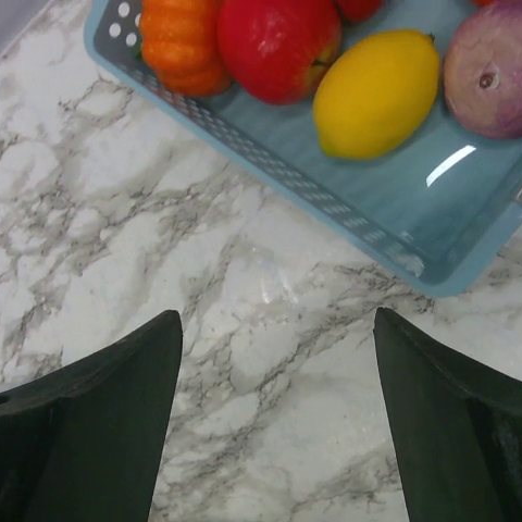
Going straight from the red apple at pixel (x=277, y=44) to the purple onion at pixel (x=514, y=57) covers 5.2 in.
